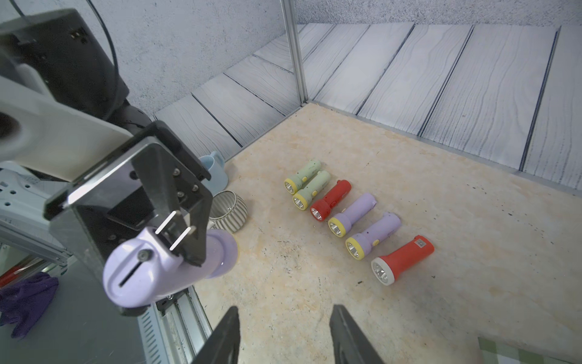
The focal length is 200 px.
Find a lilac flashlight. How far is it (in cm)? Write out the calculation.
Location: (340, 223)
Edge pixels: (332, 231), (374, 198)
Size in pixels = √((374 - 332)² + (231 - 198)²) = 53 px
Physical size ≈ 12.3 cm
Depth = focal length · physical size / size in pixels = 200 · 12.3 / 53 = 46.4 cm
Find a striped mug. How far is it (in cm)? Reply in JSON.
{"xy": [231, 200], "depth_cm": 54.9}
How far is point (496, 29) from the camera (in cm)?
40.5
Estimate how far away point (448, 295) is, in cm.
35.0
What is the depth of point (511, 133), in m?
0.45
